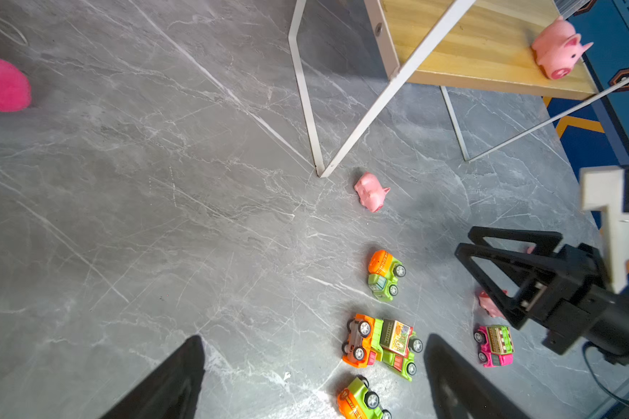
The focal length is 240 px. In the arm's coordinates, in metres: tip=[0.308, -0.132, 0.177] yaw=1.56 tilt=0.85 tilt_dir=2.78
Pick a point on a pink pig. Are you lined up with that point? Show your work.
Pink pig: at (557, 47)
Where the gripper would land, going straight down: (257, 317)
Gap right in the image ≈ 0.229 m
Gap up in the image ≈ 0.219 m
Image right, in the arm's axes = (cos(yaw), sin(yaw)) = (cos(1.56), sin(1.56)) = (0.011, 1.000)
Image up, in the arm's axes = (-sin(yaw), cos(yaw)) = (-1.000, 0.011)
Move = gap right * image right + gap up * image up = 0.229 * (0.011, 1.000) + 0.219 * (-1.000, 0.011) = (-0.216, 0.231) m
New position = tip + move = (0.308, -0.132) + (-0.216, 0.231) = (0.092, 0.099) m
Length of the move = sqrt((-0.216)^2 + 0.231^2) = 0.316 m
Lined up (within 0.02 m)? 0.316 >= 0.02, so no
